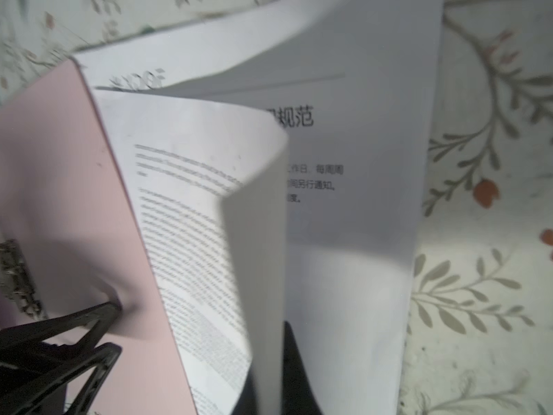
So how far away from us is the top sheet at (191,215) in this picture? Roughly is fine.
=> 15 cm
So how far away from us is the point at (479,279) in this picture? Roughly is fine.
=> 10 cm
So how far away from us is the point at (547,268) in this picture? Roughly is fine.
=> 9 cm
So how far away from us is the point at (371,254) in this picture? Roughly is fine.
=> 11 cm
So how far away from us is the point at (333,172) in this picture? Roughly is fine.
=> 11 cm
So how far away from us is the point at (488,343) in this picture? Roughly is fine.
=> 10 cm
